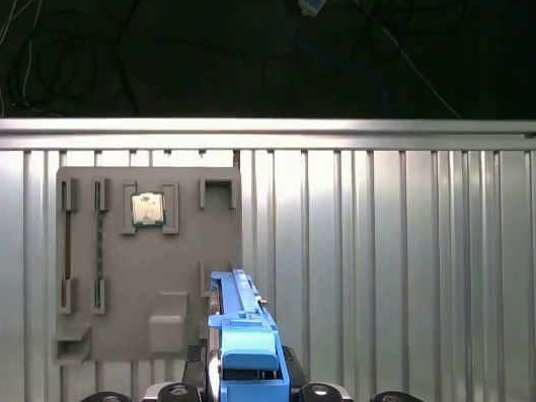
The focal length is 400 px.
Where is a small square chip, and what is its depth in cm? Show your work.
Pixel: (147, 211)
Edges: (147, 192), (148, 225)
Span in the image = √((148 - 147)² + (225 - 192)²) = 33 px
Actual span ≈ 3.6 cm
Depth = focal length × actual span / span in the image = 400 × 3.6 / 33 = 43.6 cm
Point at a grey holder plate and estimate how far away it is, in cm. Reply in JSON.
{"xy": [150, 271], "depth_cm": 45.2}
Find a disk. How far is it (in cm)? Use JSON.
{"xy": [245, 341], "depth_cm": 13.0}
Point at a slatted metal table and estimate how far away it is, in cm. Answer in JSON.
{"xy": [402, 261], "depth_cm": 47.7}
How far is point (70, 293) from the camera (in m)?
0.426
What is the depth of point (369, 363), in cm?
47.2
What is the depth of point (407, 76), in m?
1.354
